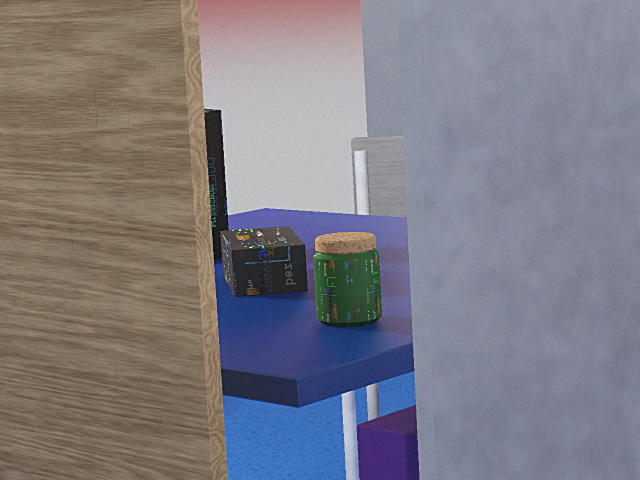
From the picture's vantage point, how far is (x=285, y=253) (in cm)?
215.1

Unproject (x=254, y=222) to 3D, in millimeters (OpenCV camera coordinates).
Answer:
(-102, -27, 2778)

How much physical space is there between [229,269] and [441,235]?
0.657 metres

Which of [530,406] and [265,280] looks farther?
[265,280]

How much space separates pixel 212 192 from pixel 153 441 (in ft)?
2.648

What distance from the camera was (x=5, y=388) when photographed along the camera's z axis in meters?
1.806

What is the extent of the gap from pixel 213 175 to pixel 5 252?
684 millimetres

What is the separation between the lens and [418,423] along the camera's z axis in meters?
1.598

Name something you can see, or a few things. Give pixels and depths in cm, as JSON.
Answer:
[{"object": "box", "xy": [263, 261], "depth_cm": 214.9}]

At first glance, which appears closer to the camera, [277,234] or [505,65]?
[505,65]

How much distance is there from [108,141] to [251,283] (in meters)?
0.539

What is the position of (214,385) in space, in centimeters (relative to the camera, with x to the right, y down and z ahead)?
(-9.5, 13.1, 161.2)

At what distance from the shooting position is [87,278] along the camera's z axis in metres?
1.693

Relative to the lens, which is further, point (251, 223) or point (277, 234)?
point (251, 223)

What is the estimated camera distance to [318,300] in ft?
6.378

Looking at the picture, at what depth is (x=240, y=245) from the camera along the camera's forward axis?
2.174 meters

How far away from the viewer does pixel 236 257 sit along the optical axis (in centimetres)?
214.4

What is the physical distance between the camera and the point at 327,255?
6.320 ft
